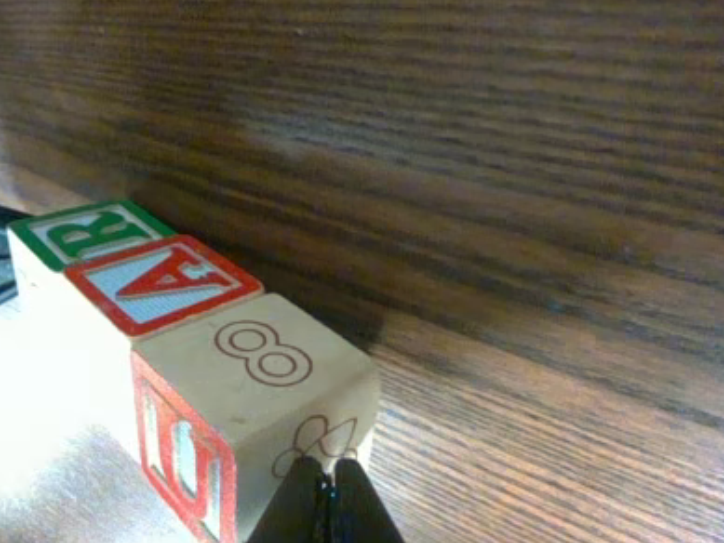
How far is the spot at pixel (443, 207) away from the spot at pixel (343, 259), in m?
0.025 metres

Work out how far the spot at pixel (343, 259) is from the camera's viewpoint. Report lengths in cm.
11.9 centimetres

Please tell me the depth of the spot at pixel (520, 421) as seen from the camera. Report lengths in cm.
10.9 centimetres

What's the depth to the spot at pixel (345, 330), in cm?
12.5 centimetres

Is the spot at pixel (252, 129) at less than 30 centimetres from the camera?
Yep

